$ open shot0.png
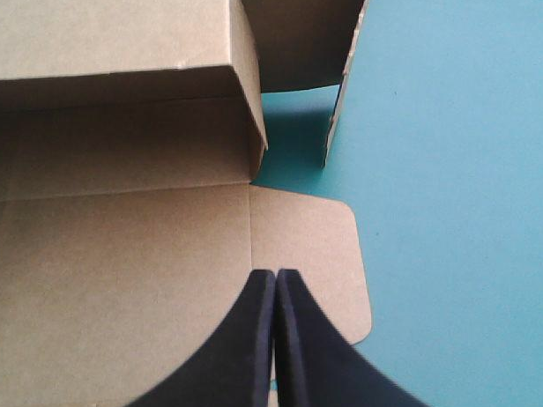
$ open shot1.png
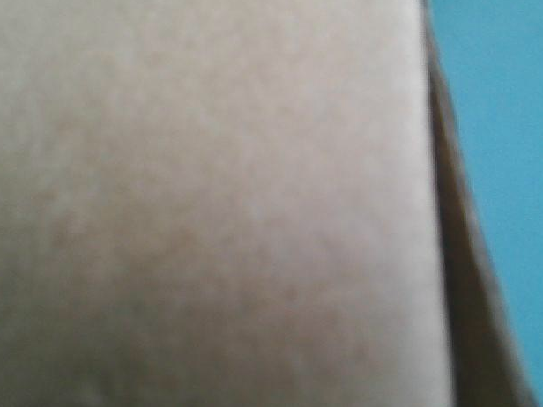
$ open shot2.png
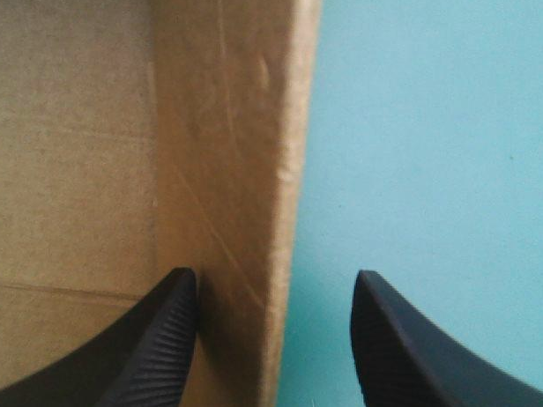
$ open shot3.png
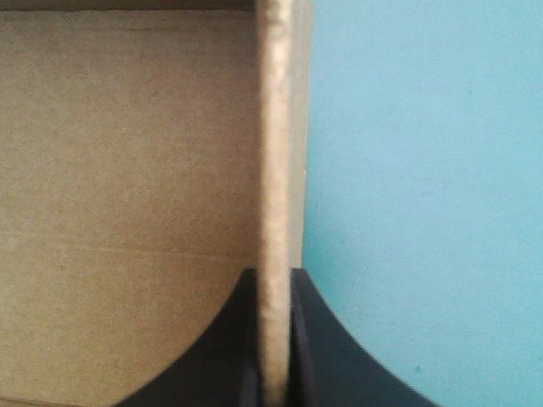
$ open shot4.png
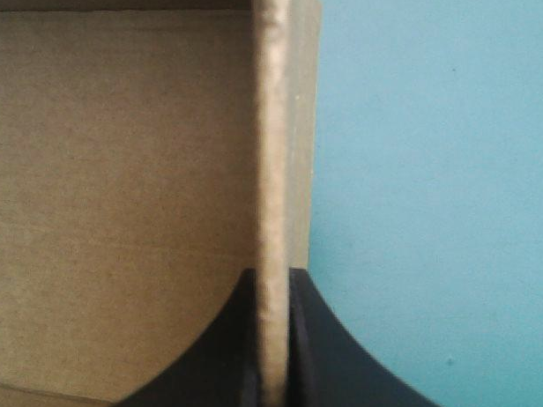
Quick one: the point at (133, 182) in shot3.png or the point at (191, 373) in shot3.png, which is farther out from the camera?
The point at (133, 182) in shot3.png

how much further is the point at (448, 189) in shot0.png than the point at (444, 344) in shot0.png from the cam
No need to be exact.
Roughly 62mm

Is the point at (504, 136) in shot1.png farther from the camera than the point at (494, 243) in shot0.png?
No

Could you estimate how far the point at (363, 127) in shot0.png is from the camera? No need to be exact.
Roughly 459mm

